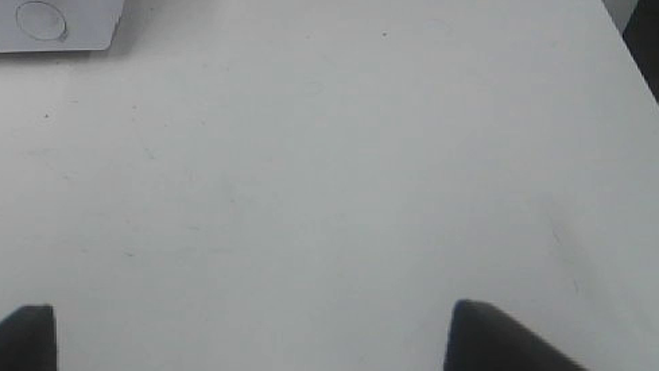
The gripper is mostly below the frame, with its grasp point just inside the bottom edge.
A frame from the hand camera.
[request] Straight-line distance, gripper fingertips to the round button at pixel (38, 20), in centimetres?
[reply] 43.7 centimetres, roughly.
